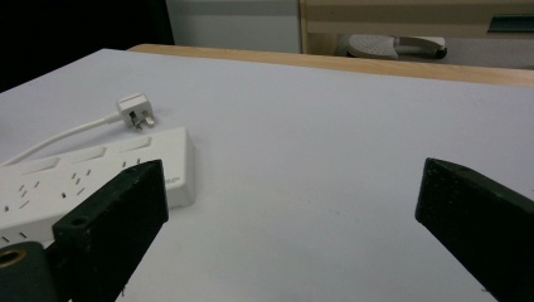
Query: In which direction, leftward or rightward from the camera, would a sideways sweep of the power strip bring it into contact with the plug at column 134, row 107?
Result: rightward
Query: Suppose the image were accidentally flipped horizontally. Would the plug then show up to the right or left of the power strip?
Result: left
